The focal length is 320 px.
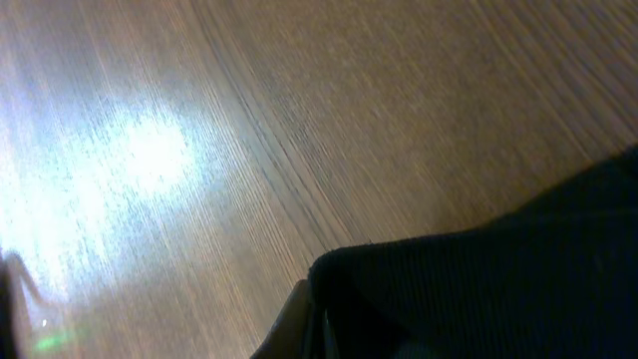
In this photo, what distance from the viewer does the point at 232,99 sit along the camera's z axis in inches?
9.84

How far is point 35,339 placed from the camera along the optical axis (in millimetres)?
292

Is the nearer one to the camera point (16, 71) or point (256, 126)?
point (256, 126)

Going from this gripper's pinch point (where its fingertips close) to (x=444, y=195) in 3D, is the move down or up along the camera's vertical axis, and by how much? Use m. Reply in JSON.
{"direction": "up", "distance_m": 0.025}

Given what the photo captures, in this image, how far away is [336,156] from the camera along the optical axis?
21.6 centimetres

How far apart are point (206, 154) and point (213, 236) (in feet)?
0.21

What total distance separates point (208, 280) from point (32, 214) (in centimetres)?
21.5

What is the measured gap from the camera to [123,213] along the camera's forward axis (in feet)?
0.90

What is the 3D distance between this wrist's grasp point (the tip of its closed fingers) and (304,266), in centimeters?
12.2

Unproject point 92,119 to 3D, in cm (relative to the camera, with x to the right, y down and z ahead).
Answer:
(-21.0, -5.6, 30.0)

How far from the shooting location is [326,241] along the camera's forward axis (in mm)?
212

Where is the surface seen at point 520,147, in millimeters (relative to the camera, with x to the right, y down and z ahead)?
(115, -18, 181)

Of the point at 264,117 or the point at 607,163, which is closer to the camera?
the point at 607,163

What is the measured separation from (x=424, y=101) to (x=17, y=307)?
40.1 centimetres

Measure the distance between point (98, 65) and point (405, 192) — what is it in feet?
1.01

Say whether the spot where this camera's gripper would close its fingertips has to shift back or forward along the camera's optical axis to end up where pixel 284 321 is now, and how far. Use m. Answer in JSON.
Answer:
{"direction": "back", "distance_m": 0.025}

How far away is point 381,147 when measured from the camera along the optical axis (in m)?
0.21

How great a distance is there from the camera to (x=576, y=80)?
0.576 ft

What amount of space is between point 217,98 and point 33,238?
23.5 cm

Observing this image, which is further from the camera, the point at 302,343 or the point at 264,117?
the point at 264,117

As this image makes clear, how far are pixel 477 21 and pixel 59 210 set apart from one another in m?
0.38

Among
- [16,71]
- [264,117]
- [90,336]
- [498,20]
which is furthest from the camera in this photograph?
[16,71]

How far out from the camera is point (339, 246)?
20.8 cm

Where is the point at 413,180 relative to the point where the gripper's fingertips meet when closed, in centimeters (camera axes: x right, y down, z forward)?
(6.0, -3.3, 10.3)

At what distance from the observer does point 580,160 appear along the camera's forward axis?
0.560 feet

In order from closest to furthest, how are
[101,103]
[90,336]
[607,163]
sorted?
[607,163] → [90,336] → [101,103]

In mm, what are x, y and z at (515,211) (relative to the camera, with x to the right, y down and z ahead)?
(110, 18, 177)
